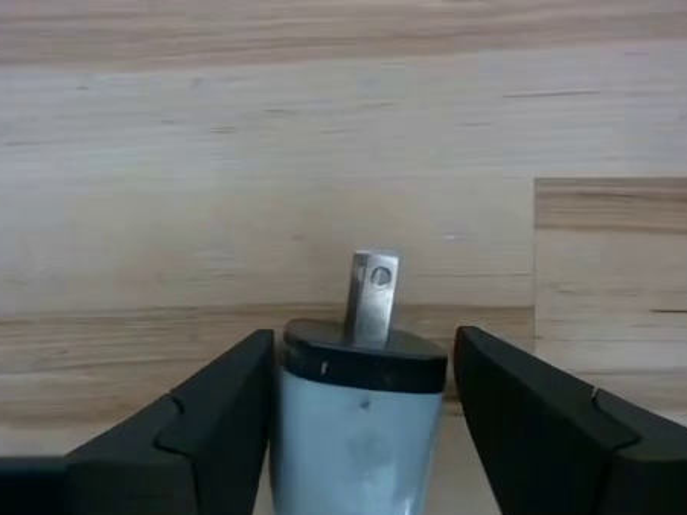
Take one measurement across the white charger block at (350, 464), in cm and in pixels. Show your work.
Physical size: about 2.8 cm
Opposite edges: (271, 452), (427, 476)
Apparent size = sqrt((427 - 271)^2 + (476 - 452)^2) = 158 px
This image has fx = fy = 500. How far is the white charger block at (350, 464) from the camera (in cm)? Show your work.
Distance from the camera = focal length * physical size / apparent size = 500 * 2.8 / 158 = 8.9 cm
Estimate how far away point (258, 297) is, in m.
0.112
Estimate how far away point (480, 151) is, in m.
0.113
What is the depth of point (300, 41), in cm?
11.1
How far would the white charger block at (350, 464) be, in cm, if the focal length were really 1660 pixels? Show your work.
Distance from the camera = focal length * physical size / apparent size = 1660 * 2.8 / 158 = 29.4 cm
